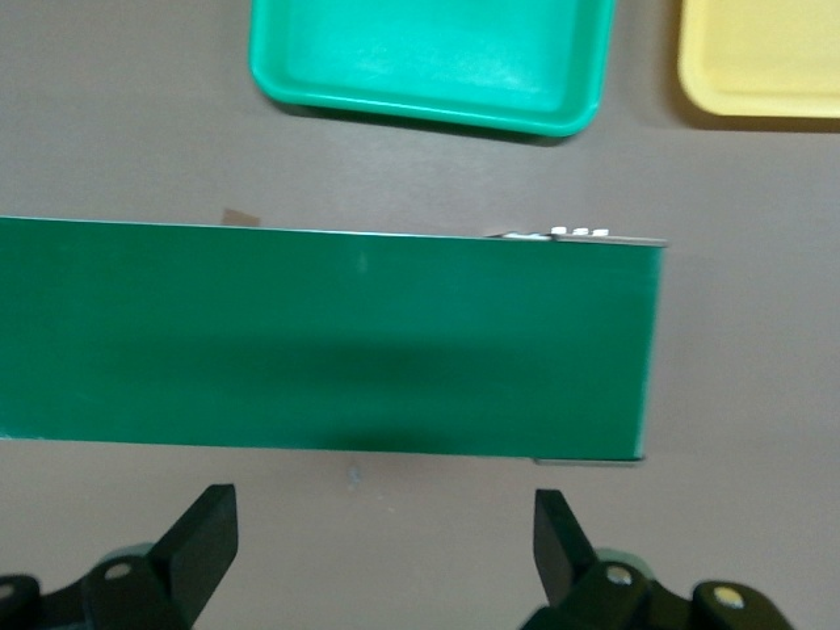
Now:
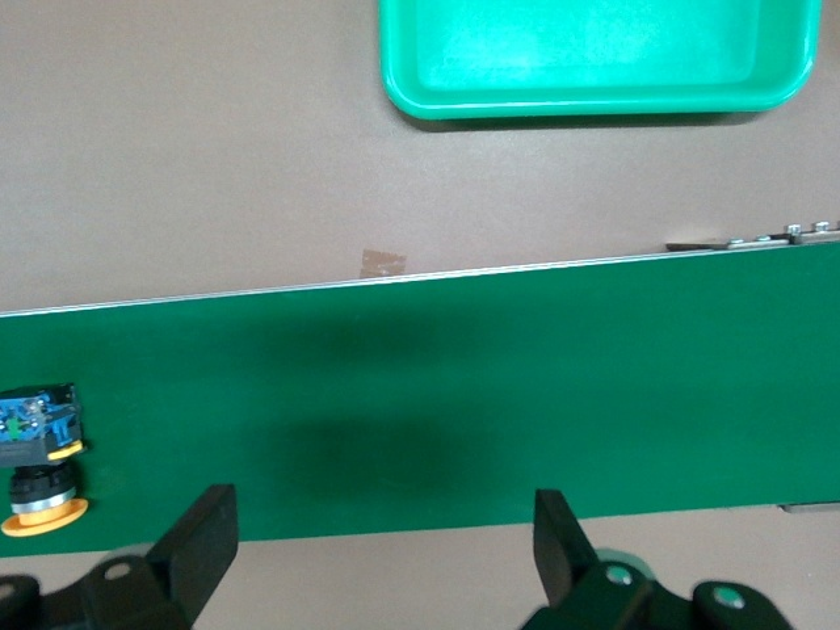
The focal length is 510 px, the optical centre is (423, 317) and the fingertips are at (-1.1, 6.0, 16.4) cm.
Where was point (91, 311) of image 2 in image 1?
out of view
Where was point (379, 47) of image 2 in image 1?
[249, 37]
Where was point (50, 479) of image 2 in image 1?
out of view
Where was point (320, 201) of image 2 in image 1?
[191, 160]
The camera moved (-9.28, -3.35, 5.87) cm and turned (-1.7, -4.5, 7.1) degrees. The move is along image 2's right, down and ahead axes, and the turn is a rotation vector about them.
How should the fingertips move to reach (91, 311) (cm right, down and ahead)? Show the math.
In image 1: out of view, so can't triangulate
Depth ~ 28.3 cm
Right of the camera ~ -18.7 cm
Down from the camera ~ -0.3 cm
Offset = (right, down, depth) - fingertips = (-18.7, -0.3, 28.3) - (-1.1, 6.0, 16.4) = (-17.6, -6.3, 11.9) cm
Between the fingers? no
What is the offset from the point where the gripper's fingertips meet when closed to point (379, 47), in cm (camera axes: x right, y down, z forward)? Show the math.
In image 1: (249, 37)
Lens distortion: small
Without the rotation = (249, 37) rotated by (1.7, 4.5, -7.1) degrees = (257, 46)
Disparity in x = 257 - 379 = -122 px
Pixels from centre = 257 - 423 = -166 px
Depth = (focal length * move right - pixels from centre * move ahead) / disparity = (510 * (-9.28) - (-166) * 5.87) / (-122) = (-4732.8 - (-974.42)) / (-122) = -3758.38 / (-122) = 30.8 cm
Right of the camera = (x - centre x) * depth / focal length = (379 - 423) * 30.8 / 510 = -2.7 cm
Down from the camera = (y - centre y) * depth / focal length = (47 - 317) * 30.8 / 510 = -16.3 cm
Offset = (right, down, depth) - fingertips = (-2.7, -16.3, 30.8) - (-1.1, 6.0, 16.4) = (-1.6, -22.3, 14.4) cm
Between the fingers? no
